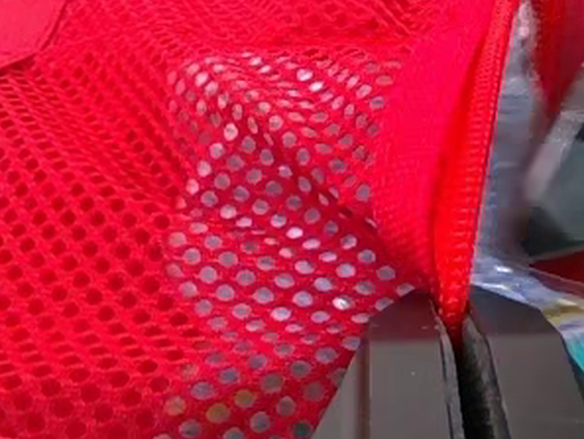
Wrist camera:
**Guess how far pixel x=126, y=89 is from the lens. Use inches. No need to be exact.**
6 inches

**What's the camera's distance to pixel x=474, y=349 in inches? No need to be exact.**
3 inches

**Please compute the straight-line distance between pixel x=50, y=284 and pixel x=170, y=329. Use inches. No need to be exact.**
1 inch

**distance from camera to pixel x=533, y=103 in inches? No need to be exact.**
5 inches

**At what distance from the camera does pixel x=50, y=284 appear in inches? No need to be exact.**
5 inches

**Pixel x=543, y=174 and pixel x=124, y=126: which one is nearer to the camera?**
Pixel x=543, y=174

**Give the depth of pixel x=170, y=329 relative to the camera. Use inches. No need to be exact.**
4 inches

**Estimate the true distance between pixel x=474, y=349 and pixel x=124, y=126. Use inches. No need to be exact.**
4 inches

